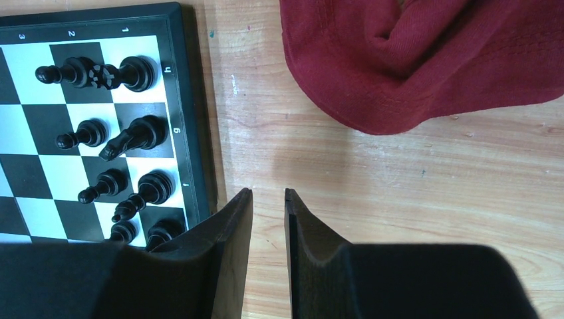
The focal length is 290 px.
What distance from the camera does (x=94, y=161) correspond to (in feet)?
0.564

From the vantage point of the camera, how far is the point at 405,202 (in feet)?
0.531

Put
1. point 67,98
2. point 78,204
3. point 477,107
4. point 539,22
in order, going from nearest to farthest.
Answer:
point 539,22, point 477,107, point 67,98, point 78,204

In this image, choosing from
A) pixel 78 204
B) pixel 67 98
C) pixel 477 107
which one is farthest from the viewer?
pixel 78 204

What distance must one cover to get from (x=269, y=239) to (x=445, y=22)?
0.150 meters

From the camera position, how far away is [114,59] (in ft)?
0.482

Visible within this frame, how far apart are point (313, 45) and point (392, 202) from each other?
97 mm

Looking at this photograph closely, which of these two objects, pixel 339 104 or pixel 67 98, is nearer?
pixel 339 104

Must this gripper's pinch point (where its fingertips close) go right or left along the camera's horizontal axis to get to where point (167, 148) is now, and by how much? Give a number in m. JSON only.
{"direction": "left", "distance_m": 0.057}

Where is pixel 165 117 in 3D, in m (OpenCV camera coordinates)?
(-0.061, -0.021, 0.153)

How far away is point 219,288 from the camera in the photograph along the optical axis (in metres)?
0.070

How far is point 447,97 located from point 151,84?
145mm

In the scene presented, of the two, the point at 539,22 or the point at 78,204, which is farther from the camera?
the point at 78,204

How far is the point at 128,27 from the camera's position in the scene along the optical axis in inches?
5.51

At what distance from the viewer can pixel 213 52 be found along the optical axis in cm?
15.3

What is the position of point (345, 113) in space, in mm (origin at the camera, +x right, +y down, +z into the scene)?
(28, -19, 120)

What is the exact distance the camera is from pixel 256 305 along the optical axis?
8.30 inches

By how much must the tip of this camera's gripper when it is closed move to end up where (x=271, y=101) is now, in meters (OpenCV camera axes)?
(0.001, -0.050, 0.007)

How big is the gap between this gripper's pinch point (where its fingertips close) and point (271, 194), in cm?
2.7

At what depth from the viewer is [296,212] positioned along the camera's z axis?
0.344ft

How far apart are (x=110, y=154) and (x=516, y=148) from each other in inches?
7.74

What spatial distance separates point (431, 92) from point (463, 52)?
1.6 centimetres

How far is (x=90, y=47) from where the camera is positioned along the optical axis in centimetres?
14.7

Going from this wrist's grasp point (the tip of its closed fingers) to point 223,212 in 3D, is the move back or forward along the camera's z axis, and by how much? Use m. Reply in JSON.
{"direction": "back", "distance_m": 0.043}

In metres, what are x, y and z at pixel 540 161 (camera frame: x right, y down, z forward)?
(0.131, 0.002, 0.141)

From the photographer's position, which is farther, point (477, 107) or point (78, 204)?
point (78, 204)
